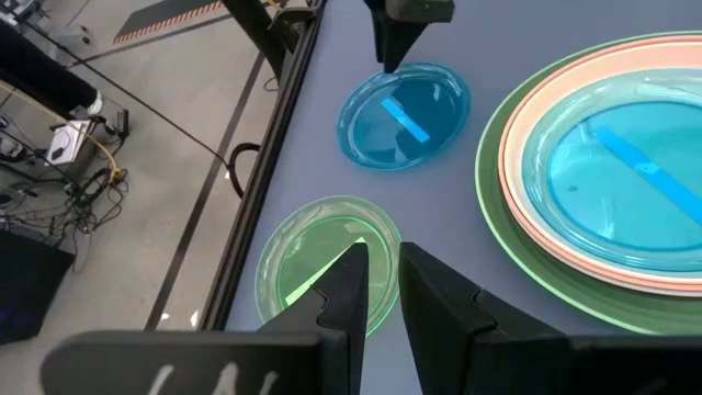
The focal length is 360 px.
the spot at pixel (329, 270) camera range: 8.4 cm
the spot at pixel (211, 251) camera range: 165.9 cm
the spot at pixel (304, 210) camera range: 40.6 cm
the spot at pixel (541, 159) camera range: 28.6 cm
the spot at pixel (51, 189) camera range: 246.7 cm
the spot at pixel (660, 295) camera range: 21.6 cm
